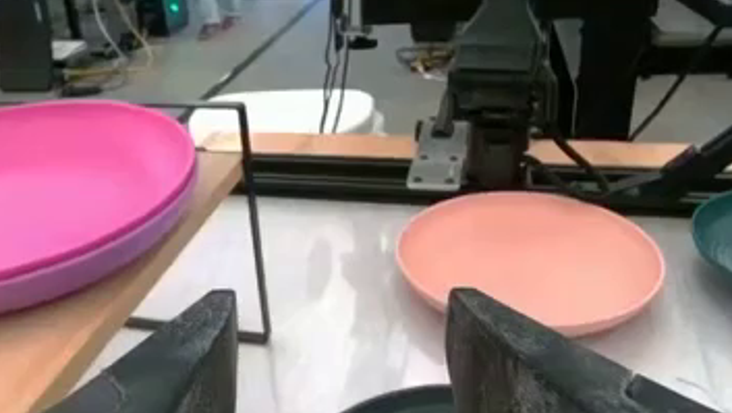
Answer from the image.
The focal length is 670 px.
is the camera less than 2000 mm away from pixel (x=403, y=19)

Yes.

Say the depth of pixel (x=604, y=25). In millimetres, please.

923 mm, roughly.

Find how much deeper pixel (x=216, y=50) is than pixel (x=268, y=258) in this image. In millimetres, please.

Around 3503 mm deeper.

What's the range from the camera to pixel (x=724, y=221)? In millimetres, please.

That's 578 mm.

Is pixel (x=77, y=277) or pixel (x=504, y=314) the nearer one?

Pixel (x=504, y=314) is nearer the lens.

